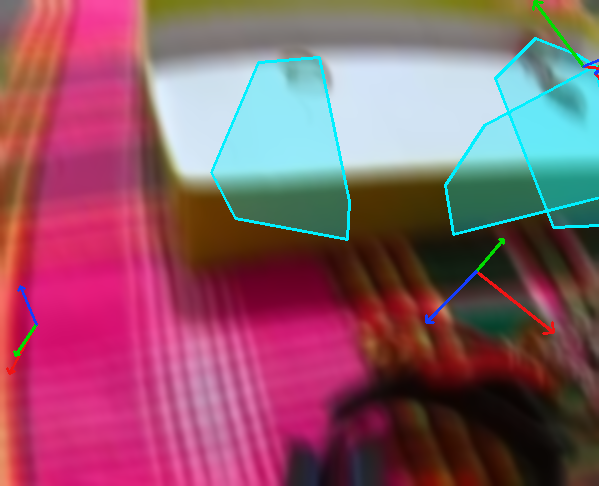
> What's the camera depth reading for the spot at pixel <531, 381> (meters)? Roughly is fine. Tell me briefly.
0.14 metres, roughly.
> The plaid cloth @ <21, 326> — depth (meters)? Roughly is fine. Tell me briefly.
Looks like 0.15 metres.
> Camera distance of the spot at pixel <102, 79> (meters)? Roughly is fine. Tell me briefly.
0.25 metres or so.
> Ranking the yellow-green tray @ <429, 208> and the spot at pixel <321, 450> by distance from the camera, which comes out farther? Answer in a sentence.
That would be the yellow-green tray @ <429, 208>.
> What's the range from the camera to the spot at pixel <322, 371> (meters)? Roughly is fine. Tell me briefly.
Estimated at 0.15 metres.
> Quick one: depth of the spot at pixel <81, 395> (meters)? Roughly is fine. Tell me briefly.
Depth: 0.14 metres.
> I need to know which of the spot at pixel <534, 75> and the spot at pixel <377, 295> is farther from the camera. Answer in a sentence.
The spot at pixel <534, 75> sits farther back.
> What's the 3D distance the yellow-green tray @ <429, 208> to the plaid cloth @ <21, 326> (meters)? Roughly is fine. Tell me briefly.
Somewhere around 0.13 metres.
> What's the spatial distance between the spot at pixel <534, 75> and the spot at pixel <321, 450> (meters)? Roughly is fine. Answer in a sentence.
It's about 0.27 metres.
